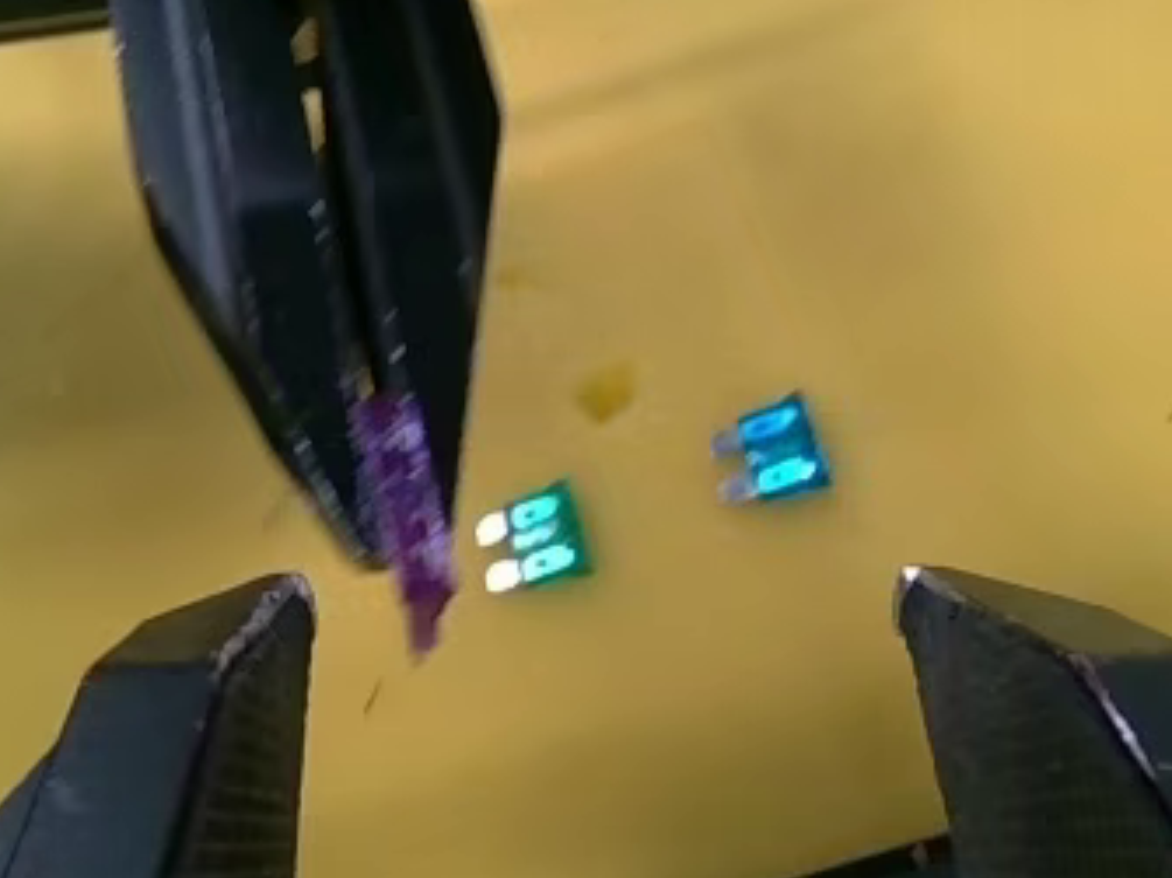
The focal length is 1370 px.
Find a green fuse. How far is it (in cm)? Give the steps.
Location: (537, 543)
Edges: (491, 548), (580, 528)
Span in pixels = sqrt((580 - 491)**2 + (548 - 528)**2) = 91 px
True span ~ 1.7 cm
Depth = focal length * true span / span in pixels = 1370 * 1.7 / 91 = 25.6 cm
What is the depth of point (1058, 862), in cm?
7.8
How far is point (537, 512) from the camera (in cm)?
24.3
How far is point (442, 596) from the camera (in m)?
0.107
